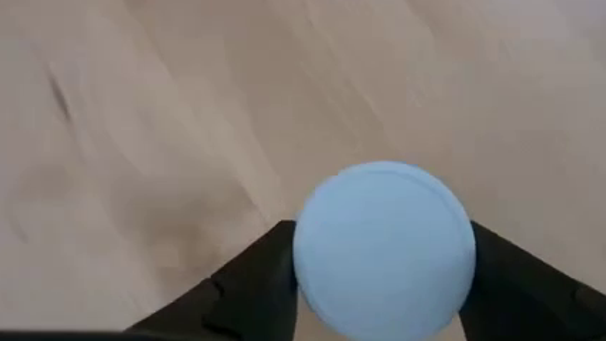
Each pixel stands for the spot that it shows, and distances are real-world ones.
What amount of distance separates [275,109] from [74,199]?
0.083 meters

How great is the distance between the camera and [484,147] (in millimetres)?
169

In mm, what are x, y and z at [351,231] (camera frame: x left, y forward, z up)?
(-10, 91, -12)

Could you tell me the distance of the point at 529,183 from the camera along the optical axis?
165 millimetres

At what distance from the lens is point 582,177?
165 mm

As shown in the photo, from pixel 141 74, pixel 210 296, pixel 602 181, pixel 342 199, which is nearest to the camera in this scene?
pixel 210 296

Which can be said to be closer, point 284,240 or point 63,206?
point 284,240

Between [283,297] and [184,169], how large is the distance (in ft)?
0.336

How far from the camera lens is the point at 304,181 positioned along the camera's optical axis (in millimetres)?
171

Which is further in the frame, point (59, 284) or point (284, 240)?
point (59, 284)

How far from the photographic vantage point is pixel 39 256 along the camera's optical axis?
6.80 inches

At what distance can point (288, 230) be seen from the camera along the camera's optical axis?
98 millimetres

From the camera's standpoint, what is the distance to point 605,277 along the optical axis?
157mm

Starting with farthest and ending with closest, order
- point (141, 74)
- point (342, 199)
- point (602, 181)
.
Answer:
point (141, 74)
point (602, 181)
point (342, 199)

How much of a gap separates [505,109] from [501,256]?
0.105 m

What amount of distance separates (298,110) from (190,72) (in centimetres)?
4.6

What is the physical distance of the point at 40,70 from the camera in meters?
0.187

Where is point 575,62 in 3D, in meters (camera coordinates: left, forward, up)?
(-0.105, 0.173, 0.042)

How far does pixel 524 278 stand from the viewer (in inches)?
2.90

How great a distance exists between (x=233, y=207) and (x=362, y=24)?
87mm

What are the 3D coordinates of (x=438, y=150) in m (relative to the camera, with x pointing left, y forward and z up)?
(-0.050, 0.170, 0.007)

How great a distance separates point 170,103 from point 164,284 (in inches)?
2.68
